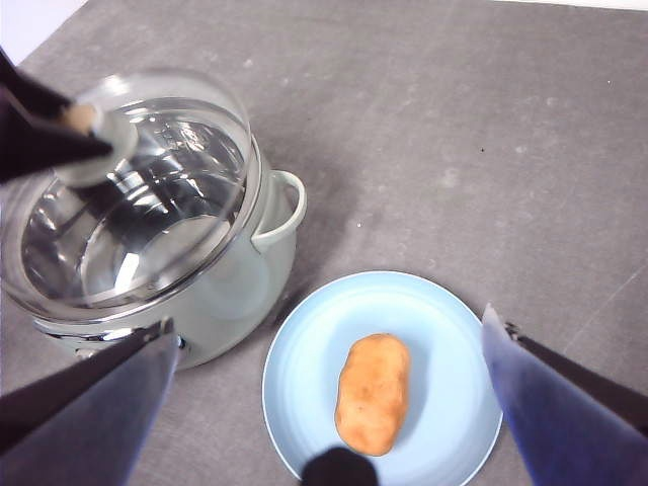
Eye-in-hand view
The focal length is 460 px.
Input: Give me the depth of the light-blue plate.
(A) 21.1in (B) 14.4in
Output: (B)
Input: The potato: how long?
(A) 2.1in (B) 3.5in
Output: (B)
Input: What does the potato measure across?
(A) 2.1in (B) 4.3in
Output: (A)
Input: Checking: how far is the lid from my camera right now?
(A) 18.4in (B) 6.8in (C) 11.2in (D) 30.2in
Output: (A)
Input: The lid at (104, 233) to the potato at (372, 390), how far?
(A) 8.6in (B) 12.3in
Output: (B)
